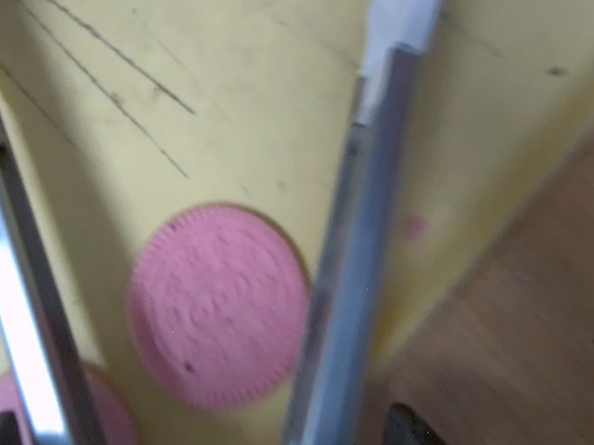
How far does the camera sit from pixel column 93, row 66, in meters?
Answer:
Estimated at 0.11 meters.
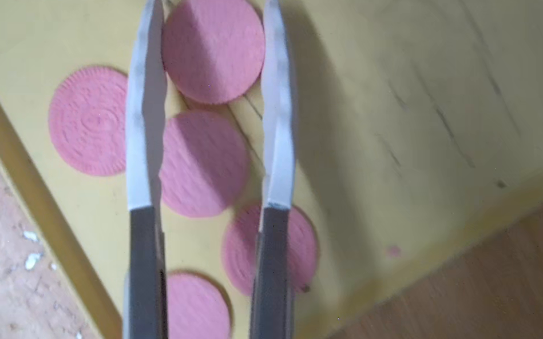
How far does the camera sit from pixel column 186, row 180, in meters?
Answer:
Estimated at 0.16 meters.
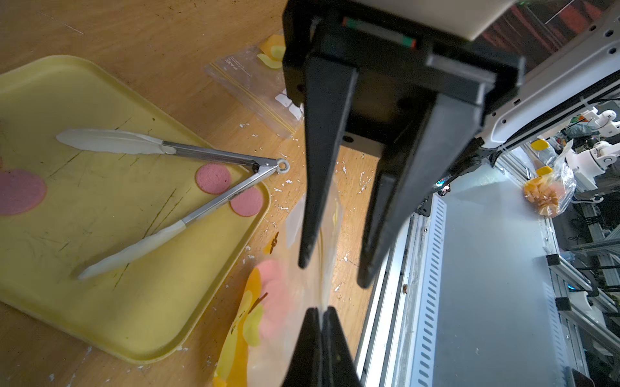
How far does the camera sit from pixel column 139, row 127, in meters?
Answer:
Estimated at 0.28 meters.
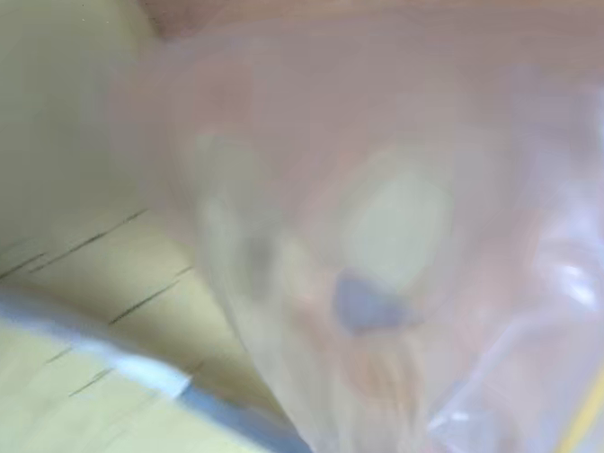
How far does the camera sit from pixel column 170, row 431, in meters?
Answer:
Estimated at 0.24 meters.
